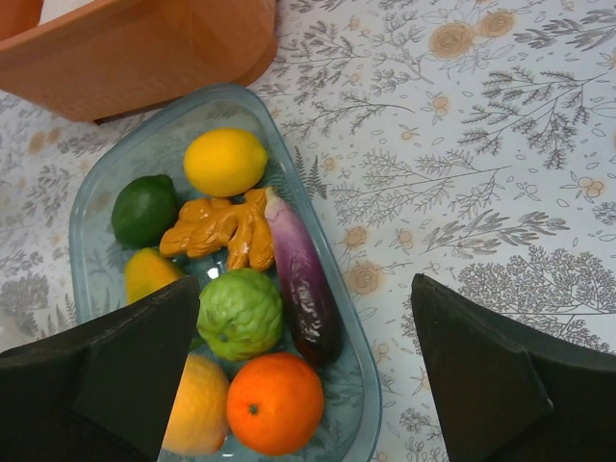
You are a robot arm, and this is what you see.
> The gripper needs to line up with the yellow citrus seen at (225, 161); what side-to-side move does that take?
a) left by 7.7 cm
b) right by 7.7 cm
a)
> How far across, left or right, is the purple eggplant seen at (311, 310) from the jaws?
Right by 0.3 cm.
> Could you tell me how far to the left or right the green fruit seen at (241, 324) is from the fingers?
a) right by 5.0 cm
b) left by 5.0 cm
b)
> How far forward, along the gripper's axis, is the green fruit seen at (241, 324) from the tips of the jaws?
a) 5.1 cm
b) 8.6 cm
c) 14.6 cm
a)
